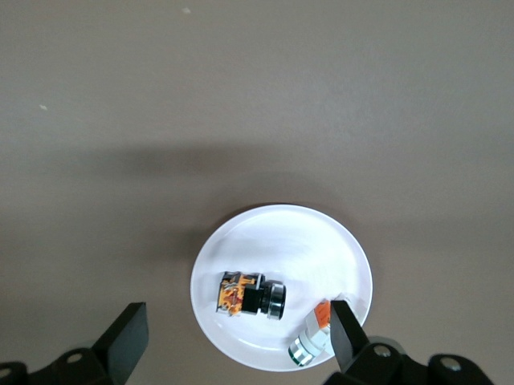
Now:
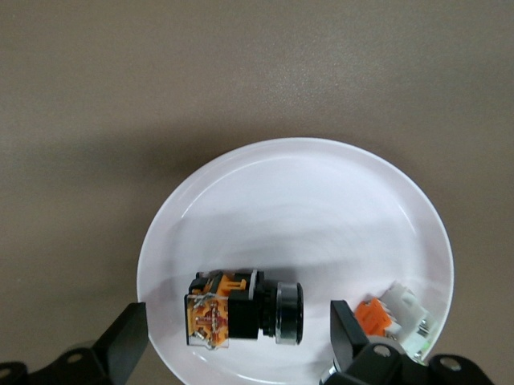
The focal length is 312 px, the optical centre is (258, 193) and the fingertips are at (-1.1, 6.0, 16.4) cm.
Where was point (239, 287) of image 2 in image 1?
[250, 282]
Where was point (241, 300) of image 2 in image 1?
[252, 289]
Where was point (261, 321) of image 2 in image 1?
[261, 303]
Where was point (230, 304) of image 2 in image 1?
[245, 290]
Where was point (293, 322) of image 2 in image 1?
[278, 306]
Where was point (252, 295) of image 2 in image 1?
[258, 287]
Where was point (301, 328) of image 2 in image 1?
[282, 311]
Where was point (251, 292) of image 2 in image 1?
[258, 285]
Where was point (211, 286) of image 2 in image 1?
[234, 279]
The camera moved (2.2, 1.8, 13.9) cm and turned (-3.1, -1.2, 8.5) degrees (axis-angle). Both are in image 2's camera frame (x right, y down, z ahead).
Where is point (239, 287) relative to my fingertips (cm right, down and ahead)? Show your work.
Match in image 1: (250, 282)
Lens distortion: small
Corrected for the turn = (250, 282) rotated by (3.1, 1.2, -8.5) degrees = (268, 264)
Parallax in x = 268 − 239 = 29 px
Pixels from centre = 268 − 258 = 10 px
Depth = (focal length × move right − pixels from centre × move ahead) / parallax = (312 × 2.2 − 10 × 13.9) / 29 = (686.4 − 139) / 29 = 547.4 / 29 = 18.9 cm
Right of the camera = (x − centre x) × depth / focal length = (239 − 258) × 18.9 / 312 = -1.2 cm
Down from the camera = (y − centre y) × depth / focal length = (287 − 193) × 18.9 / 312 = 5.7 cm
From the fingertips = (right, down, depth) − fingertips = (-1.2, 5.7, 18.9) − (-1.1, 6.0, 16.4) = (-0.1, -0.3, 2.5) cm
Between the fingers? no
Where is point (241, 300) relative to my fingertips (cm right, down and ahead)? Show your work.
Match in image 1: (252, 289)
Lens distortion: small
Corrected for the turn = (252, 289) rotated by (3.1, 1.2, -8.5) degrees = (271, 270)
Parallax in x = 271 − 241 = 30 px
Pixels from centre = 271 − 258 = 13 px
Depth = (focal length × move right − pixels from centre × move ahead) / parallax = (312 × 2.2 − 13 × 13.9) / 30 = (686.4 − 180.7) / 30 = 505.7 / 30 = 16.9 cm
Right of the camera = (x − centre x) × depth / focal length = (241 − 258) × 16.9 / 312 = -0.9 cm
Down from the camera = (y − centre y) × depth / focal length = (300 − 193) × 16.9 / 312 = 5.8 cm
From the fingertips = (right, down, depth) − fingertips = (-0.9, 5.8, 16.9) − (-1.1, 6.0, 16.4) = (0.2, -0.2, 0.5) cm
Between the fingers? yes
